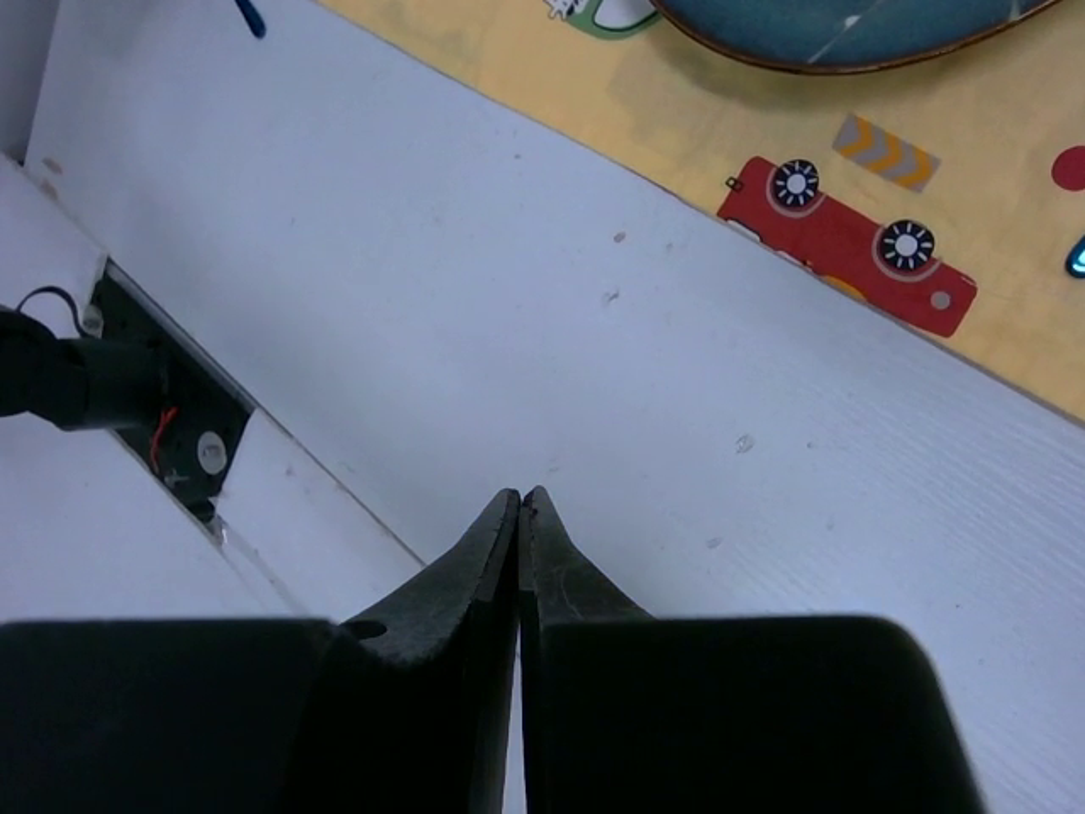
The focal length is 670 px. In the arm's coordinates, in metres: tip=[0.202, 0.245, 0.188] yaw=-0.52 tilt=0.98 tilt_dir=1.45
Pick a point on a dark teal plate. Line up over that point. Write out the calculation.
Dark teal plate: pixel (785, 34)
Going straight down, the gripper lands at: (726, 451)
Offset right in the image ≈ 0.033 m
Offset up in the image ≈ 0.156 m
Image right, in the arm's axes = (cos(yaw), sin(yaw)) = (cos(-0.52), sin(-0.52)) = (0.868, -0.497)
Image up, in the arm's axes = (-sin(yaw), cos(yaw)) = (0.497, 0.868)
Move = offset right × image right + offset up × image up = 0.033 × (0.868, -0.497) + 0.156 × (0.497, 0.868) = (0.106, 0.119) m
Target = tip + move = (0.202, 0.245) + (0.106, 0.119) = (0.308, 0.364) m
Distance to move = √(0.106² + 0.119²) = 0.159 m
Already lined up (within 0.02 m)? 0.159 ≥ 0.02, so no
